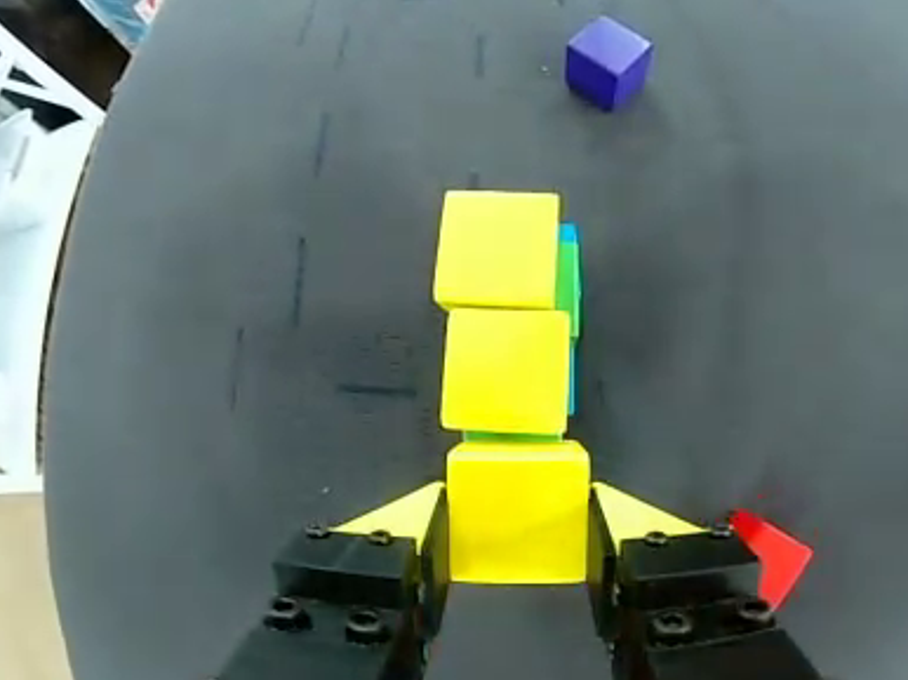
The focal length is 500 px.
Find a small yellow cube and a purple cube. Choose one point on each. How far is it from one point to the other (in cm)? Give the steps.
Small yellow cube: pixel (506, 368), depth ≈ 12.0 cm
Purple cube: pixel (605, 55), depth ≈ 20.7 cm
Difference in the image plane ≈ 13.8 cm
Depth difference = 20.7 − 12.0 = 8.7 cm
Distance = √(difference in the image plane² + depth difference²) = √(13.8² + 8.7²) = 16.3 cm
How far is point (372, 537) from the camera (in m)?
0.084
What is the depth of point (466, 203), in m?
0.130
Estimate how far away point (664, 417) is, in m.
0.199
